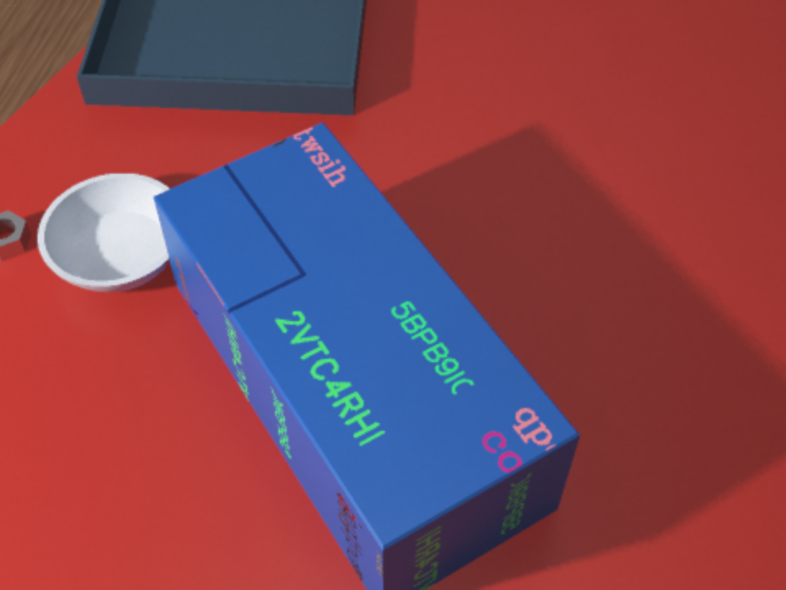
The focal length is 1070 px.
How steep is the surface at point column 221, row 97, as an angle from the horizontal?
~90 deg

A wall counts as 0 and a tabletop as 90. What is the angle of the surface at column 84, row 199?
~25 deg

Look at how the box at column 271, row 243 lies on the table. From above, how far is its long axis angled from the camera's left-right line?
~58 deg

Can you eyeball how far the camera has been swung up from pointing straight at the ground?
~36 deg

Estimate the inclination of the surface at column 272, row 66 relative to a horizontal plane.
~0 deg

